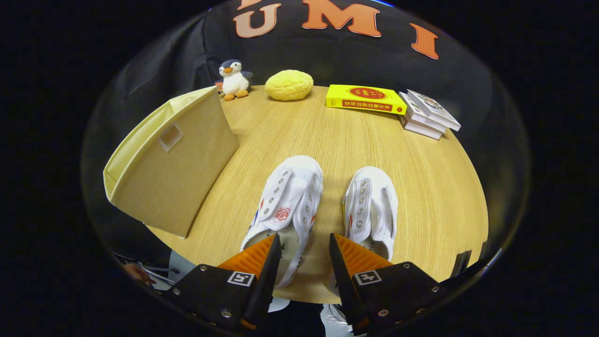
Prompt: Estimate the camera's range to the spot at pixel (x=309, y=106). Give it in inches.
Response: 18.3 inches

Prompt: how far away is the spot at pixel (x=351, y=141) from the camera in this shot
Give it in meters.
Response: 0.352 meters

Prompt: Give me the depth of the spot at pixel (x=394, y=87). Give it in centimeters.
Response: 51.6 centimeters

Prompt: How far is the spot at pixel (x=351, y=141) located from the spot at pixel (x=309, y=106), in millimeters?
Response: 226 millimeters

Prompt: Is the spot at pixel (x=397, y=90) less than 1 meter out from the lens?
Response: yes

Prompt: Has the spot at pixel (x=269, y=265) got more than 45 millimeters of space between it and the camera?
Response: yes

